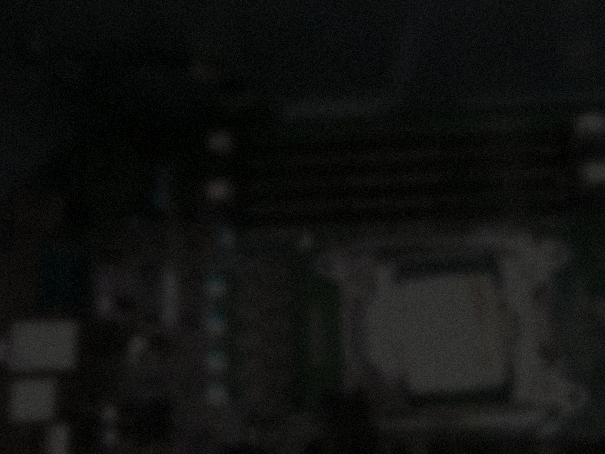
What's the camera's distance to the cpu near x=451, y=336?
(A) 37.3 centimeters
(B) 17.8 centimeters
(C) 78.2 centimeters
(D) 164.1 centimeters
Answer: B
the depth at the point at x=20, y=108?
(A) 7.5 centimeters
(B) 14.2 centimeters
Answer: B
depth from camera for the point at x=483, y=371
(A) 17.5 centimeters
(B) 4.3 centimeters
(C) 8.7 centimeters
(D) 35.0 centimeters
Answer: A
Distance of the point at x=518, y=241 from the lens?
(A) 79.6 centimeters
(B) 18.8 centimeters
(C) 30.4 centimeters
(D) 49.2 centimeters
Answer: B
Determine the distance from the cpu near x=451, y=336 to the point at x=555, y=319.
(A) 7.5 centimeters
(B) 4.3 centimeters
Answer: B
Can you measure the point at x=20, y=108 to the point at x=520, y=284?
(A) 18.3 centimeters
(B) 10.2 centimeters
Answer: A
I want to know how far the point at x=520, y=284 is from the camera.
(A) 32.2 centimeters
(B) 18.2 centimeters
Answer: B
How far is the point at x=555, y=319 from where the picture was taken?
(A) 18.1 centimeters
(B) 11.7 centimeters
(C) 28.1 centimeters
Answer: A
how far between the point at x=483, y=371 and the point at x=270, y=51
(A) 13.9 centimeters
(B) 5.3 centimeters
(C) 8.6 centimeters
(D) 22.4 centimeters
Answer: A
